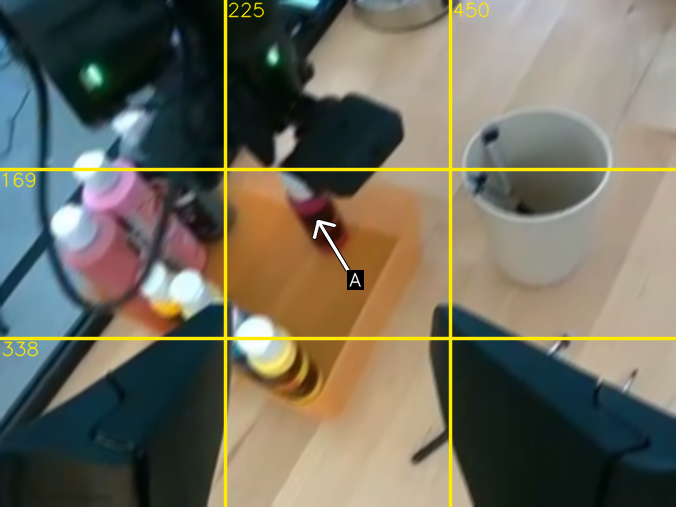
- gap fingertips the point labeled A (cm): 38.5
